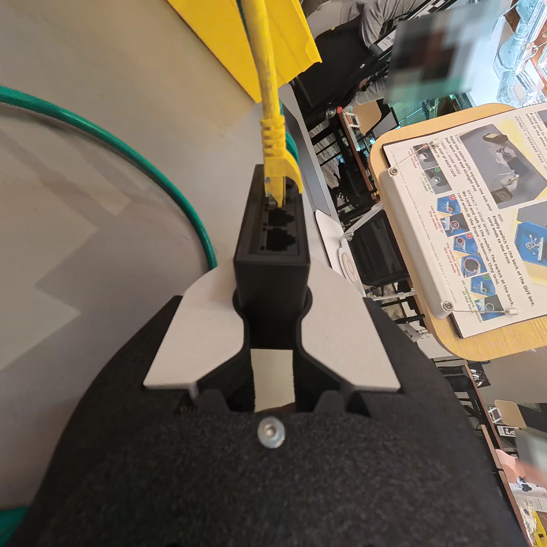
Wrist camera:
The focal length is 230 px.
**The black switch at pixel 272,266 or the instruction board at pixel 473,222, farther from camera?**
the instruction board

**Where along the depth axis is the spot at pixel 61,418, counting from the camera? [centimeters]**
~8.3 cm

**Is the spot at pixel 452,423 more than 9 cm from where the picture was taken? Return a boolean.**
false

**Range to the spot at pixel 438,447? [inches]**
~2.0 in

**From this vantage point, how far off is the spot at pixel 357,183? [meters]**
~2.215 m

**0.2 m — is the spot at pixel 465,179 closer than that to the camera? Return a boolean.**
false

